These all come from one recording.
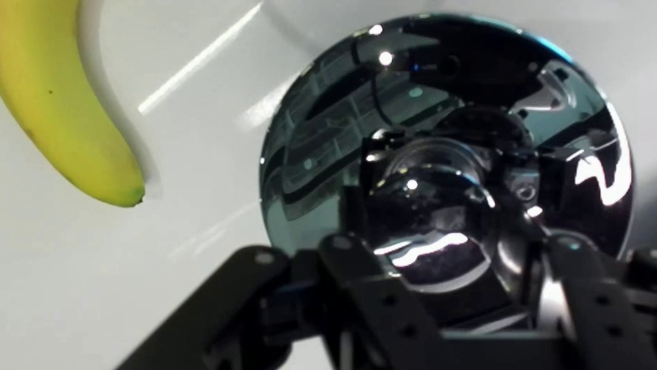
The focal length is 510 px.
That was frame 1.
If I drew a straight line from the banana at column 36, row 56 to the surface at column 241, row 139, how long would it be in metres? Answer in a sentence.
From the banana at column 36, row 56 to the surface at column 241, row 139 it is 0.103m.

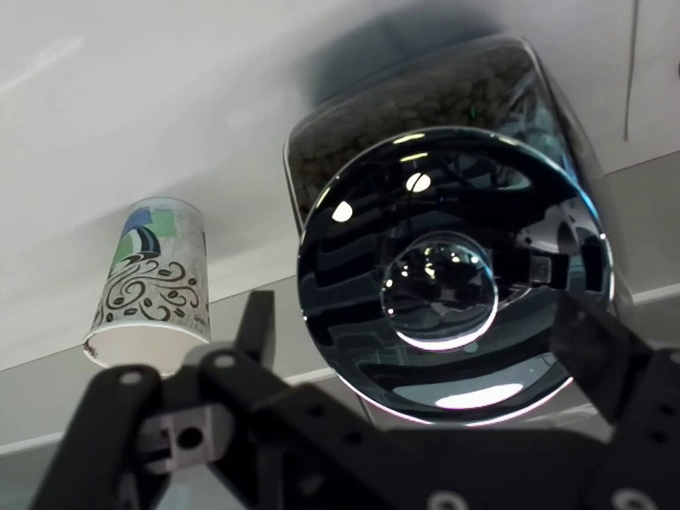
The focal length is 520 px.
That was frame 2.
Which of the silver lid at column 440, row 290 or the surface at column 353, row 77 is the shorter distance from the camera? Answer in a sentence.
Out of the silver lid at column 440, row 290 and the surface at column 353, row 77, closest to the camera is the silver lid at column 440, row 290.

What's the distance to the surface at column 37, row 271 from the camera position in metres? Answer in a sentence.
Seen from the camera, the surface at column 37, row 271 lies at a depth of 0.459m.

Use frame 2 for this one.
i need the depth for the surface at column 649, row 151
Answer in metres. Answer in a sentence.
The distance from the camera to the surface at column 649, row 151 is 0.393m.

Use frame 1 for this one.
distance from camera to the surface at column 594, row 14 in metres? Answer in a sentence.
The range from the camera to the surface at column 594, row 14 is 0.231m.

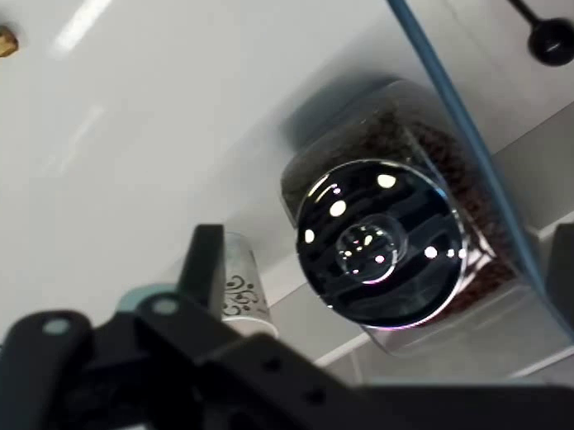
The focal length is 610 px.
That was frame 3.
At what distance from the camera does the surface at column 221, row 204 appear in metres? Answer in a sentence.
Seen from the camera, the surface at column 221, row 204 lies at a depth of 0.615m.

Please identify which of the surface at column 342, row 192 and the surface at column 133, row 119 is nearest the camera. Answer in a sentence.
Comparing the surface at column 342, row 192 with the surface at column 133, row 119, the nearer to the camera is the surface at column 342, row 192.

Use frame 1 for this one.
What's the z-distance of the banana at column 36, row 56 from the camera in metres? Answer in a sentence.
The photo places the banana at column 36, row 56 at a depth of 0.233m.

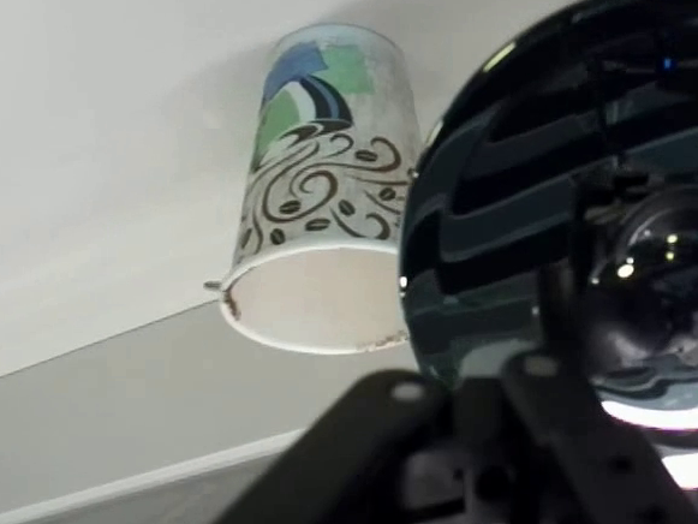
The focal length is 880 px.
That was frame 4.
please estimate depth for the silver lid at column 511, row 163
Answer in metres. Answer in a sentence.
Measured from the camera, the silver lid at column 511, row 163 is 0.177m away.

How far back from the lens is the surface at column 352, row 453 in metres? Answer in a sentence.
Seen from the camera, the surface at column 352, row 453 lies at a depth of 0.107m.

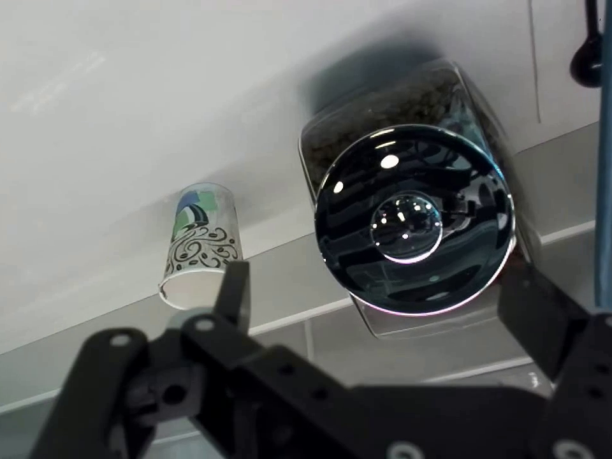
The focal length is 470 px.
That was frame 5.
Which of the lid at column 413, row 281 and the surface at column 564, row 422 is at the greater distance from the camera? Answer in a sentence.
Between the lid at column 413, row 281 and the surface at column 564, row 422, the object deeper in the scene is the lid at column 413, row 281.

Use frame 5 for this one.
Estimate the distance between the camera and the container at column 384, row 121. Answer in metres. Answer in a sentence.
The scene depth at the container at column 384, row 121 is 0.333m.

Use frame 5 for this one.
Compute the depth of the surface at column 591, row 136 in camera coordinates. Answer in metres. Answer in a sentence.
The camera's distance to the surface at column 591, row 136 comes out to 0.477m.

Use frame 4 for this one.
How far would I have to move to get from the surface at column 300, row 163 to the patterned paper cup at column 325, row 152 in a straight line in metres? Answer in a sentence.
The Euclidean distance from the surface at column 300, row 163 to the patterned paper cup at column 325, row 152 measures 0.010m.

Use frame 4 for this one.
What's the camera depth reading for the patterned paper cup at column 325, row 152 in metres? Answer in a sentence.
The range from the camera to the patterned paper cup at column 325, row 152 is 0.327m.

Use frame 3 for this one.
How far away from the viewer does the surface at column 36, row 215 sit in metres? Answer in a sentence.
Measured from the camera, the surface at column 36, row 215 is 0.587m away.

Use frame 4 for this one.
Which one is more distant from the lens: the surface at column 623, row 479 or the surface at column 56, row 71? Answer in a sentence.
Of the pair the surface at column 623, row 479 and the surface at column 56, row 71, the one farther out is the surface at column 56, row 71.

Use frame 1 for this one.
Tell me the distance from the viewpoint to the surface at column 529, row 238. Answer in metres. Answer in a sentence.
Relative to the camera, the surface at column 529, row 238 sits at a depth of 0.133m.

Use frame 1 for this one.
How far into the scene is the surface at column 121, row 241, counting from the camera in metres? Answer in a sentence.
Seen from the camera, the surface at column 121, row 241 lies at a depth of 0.329m.

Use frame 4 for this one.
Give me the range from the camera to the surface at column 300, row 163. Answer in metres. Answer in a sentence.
The range from the camera to the surface at column 300, row 163 is 0.327m.

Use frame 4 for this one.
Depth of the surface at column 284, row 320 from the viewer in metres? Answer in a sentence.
The surface at column 284, row 320 is at a depth of 0.361m.

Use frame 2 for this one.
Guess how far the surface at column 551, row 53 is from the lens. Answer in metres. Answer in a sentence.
Seen from the camera, the surface at column 551, row 53 lies at a depth of 0.311m.

